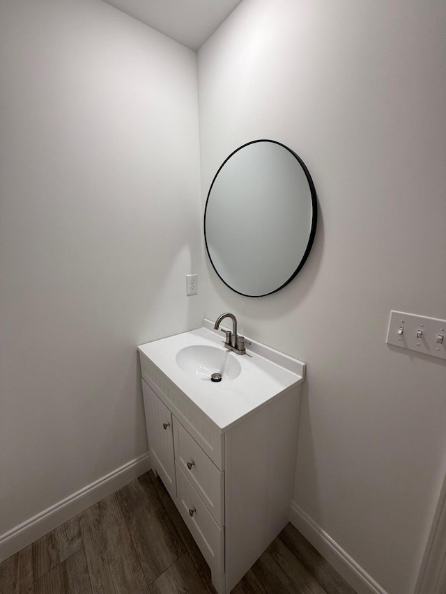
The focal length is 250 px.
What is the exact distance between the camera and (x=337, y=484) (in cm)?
104

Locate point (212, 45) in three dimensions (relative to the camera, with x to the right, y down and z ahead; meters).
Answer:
(-0.05, -1.27, 1.26)

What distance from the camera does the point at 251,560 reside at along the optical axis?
108cm

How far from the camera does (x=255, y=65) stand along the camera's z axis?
1.07 meters

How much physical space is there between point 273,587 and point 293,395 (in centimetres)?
78

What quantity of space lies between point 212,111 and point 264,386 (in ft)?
4.57

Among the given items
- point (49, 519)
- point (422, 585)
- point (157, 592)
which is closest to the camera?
point (422, 585)

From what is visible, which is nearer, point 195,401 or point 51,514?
point 195,401

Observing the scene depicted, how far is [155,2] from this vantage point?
3.50 ft

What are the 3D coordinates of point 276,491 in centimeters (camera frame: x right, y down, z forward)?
(24, 88, 113)

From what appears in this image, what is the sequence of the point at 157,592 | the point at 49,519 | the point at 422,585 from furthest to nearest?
1. the point at 49,519
2. the point at 157,592
3. the point at 422,585

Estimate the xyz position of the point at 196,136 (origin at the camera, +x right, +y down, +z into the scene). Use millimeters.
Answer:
(-150, -923, 1435)

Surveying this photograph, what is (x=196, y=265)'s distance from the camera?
154 centimetres

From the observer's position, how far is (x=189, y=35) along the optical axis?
1.25 meters

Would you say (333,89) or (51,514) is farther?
(51,514)

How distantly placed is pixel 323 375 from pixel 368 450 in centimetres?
29

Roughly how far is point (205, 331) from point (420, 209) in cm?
121

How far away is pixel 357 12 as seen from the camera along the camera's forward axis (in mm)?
761

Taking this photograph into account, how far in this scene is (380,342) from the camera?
837mm

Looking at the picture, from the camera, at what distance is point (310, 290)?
102 centimetres

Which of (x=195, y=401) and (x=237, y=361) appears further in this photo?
(x=237, y=361)

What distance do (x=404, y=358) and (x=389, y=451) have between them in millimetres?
345

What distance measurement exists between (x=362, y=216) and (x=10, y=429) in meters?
1.63
